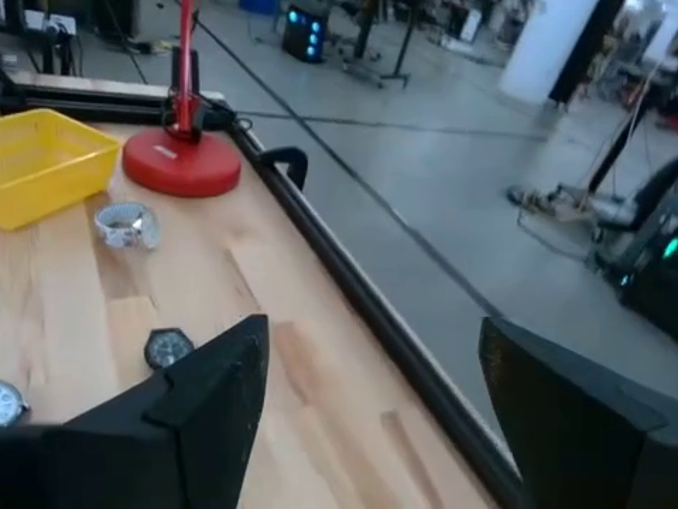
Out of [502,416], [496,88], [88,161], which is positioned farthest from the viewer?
[496,88]

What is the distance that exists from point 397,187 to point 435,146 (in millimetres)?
1076

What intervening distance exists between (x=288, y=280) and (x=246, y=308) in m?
0.067

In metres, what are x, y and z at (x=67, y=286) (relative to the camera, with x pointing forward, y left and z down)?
(0.389, 0.234, 0.027)

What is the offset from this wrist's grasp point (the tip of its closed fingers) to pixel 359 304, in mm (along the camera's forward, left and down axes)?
(357, -11, 32)

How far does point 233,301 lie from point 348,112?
365.6 centimetres

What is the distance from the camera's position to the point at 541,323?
213.4 cm

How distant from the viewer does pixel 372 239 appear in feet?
7.634

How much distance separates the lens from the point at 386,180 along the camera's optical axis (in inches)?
116.76

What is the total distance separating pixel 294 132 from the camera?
10.467ft

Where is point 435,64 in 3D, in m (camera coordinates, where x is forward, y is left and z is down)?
(5.948, -1.246, -2.454)

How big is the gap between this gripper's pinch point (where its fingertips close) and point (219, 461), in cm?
4.8

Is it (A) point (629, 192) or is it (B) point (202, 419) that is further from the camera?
(A) point (629, 192)

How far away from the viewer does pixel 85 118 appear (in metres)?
0.641

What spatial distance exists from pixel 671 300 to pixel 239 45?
4283mm

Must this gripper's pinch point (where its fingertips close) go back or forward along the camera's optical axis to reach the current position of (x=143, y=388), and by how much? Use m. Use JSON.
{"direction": "back", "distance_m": 0.040}

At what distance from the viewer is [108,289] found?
0.399 m

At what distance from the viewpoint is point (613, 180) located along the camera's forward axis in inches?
149.87

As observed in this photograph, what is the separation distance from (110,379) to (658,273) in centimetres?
279.1

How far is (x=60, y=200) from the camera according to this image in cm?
46.0

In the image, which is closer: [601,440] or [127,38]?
[601,440]

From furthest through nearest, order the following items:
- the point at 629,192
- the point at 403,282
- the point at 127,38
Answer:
the point at 629,192
the point at 127,38
the point at 403,282

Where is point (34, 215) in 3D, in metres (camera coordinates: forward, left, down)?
(0.438, 0.295, -0.038)

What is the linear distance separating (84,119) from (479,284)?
1.953 meters

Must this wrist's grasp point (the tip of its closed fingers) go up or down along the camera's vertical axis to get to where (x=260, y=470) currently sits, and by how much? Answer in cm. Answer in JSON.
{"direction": "down", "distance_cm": 12.6}

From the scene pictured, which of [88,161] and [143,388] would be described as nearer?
[143,388]

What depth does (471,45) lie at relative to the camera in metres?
6.200
